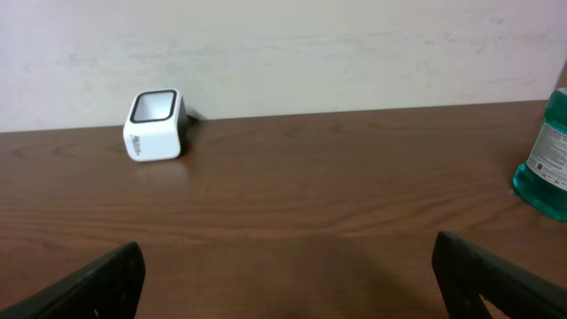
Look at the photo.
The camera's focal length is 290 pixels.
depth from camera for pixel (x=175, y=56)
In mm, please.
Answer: About 551mm.
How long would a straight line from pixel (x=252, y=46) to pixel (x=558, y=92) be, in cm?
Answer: About 45cm.
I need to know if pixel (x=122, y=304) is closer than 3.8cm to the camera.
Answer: No.
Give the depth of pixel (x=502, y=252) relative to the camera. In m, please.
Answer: About 0.29m.
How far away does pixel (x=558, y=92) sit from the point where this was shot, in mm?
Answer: About 297mm.
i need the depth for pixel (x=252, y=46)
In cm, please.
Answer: About 54cm.
